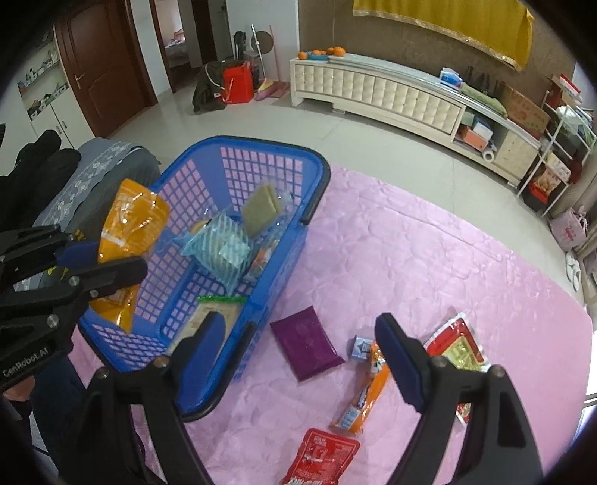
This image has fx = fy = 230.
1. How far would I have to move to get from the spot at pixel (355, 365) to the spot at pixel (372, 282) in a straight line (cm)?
10.7 centimetres
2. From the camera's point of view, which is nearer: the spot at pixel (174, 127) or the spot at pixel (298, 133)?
the spot at pixel (298, 133)
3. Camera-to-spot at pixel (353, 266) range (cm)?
29.3 centimetres
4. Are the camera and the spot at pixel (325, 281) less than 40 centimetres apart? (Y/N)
Y
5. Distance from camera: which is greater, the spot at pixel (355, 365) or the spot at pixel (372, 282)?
the spot at pixel (372, 282)
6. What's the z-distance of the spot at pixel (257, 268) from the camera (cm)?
22.4 centimetres
